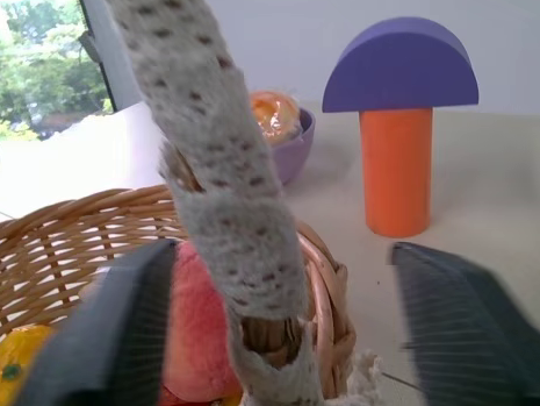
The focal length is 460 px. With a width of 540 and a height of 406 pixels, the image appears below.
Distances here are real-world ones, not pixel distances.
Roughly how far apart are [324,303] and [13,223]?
0.17 m

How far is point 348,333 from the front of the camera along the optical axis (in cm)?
15.0

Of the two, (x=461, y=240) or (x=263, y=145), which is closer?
(x=263, y=145)

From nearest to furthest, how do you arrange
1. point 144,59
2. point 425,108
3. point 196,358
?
point 144,59 → point 196,358 → point 425,108

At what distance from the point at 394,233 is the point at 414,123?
0.08 meters

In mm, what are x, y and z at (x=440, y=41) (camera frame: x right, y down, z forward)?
(100, -95, 285)

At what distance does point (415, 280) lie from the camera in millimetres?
91

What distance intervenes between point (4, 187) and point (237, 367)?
0.58m

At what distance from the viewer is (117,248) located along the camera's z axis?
0.843 ft

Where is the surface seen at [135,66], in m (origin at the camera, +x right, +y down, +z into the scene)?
(-0.020, -0.020, 0.068)

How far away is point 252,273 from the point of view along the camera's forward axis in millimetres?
75

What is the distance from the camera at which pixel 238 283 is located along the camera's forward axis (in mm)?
76

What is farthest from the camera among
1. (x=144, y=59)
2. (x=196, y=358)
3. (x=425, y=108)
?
(x=425, y=108)

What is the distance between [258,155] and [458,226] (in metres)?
0.30

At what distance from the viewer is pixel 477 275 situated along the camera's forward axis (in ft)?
0.26

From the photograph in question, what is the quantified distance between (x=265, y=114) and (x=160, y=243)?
0.34 meters

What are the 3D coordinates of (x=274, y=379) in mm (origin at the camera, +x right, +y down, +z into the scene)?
(1, 33, 83)

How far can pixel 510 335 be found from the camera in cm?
6.7

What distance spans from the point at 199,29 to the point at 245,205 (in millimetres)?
26

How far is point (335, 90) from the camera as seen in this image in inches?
12.40

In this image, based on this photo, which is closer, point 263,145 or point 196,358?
point 263,145

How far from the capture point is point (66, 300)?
24.7 cm

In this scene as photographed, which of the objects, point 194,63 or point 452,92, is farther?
point 452,92
